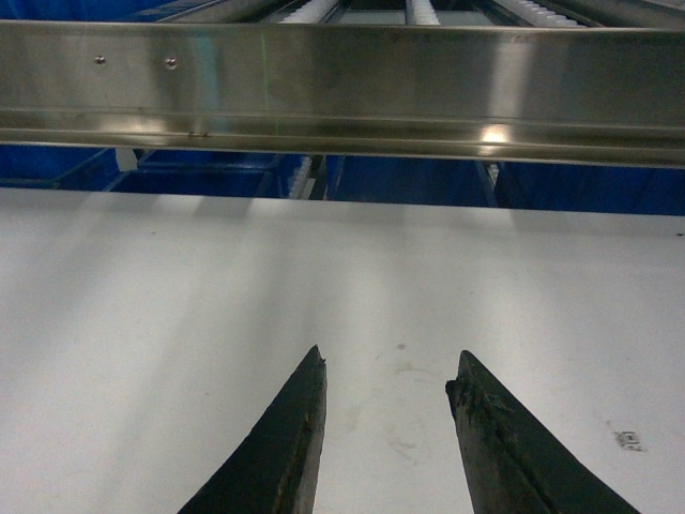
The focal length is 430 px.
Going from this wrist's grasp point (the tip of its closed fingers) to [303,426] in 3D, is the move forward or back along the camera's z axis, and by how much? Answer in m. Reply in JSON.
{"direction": "back", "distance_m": 0.028}

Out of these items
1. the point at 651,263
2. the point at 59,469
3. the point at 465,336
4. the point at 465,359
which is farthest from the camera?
the point at 651,263

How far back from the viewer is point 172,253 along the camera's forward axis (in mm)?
418

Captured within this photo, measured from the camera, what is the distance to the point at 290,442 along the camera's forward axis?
0.229 ft

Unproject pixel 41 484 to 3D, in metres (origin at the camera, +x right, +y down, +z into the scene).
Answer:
(-0.196, 0.137, 0.271)

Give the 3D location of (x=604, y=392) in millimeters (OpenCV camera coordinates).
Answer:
(182, 90, 311)

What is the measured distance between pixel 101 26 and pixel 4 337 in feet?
0.849

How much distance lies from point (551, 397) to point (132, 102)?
15.82 inches

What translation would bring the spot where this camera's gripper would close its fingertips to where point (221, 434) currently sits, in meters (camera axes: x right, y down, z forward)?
(-0.098, 0.090, 0.191)

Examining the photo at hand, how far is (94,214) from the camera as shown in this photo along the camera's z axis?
0.465 metres

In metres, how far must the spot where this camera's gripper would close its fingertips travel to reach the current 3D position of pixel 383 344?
0.245

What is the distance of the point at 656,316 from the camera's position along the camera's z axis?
361mm

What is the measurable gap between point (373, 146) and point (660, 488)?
1.020ft

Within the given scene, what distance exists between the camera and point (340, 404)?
30.6 cm

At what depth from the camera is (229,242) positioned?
16.81 inches

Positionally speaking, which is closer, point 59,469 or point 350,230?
point 59,469

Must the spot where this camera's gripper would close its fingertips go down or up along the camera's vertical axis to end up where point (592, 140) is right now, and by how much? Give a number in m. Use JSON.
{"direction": "up", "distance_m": 0.127}

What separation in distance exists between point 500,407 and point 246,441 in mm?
45

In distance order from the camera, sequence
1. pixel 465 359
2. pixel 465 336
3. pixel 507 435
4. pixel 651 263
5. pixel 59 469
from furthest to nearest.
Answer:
1. pixel 651 263
2. pixel 465 336
3. pixel 59 469
4. pixel 465 359
5. pixel 507 435

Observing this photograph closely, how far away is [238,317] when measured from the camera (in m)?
0.363

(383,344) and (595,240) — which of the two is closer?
(383,344)

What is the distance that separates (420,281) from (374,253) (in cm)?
5.4

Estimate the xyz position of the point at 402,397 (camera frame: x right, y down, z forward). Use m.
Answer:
(0.036, 0.093, 0.309)

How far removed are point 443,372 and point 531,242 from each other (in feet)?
0.589

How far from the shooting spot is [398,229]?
439 millimetres

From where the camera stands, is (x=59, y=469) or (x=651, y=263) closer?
(x=59, y=469)

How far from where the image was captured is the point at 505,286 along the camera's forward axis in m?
0.386
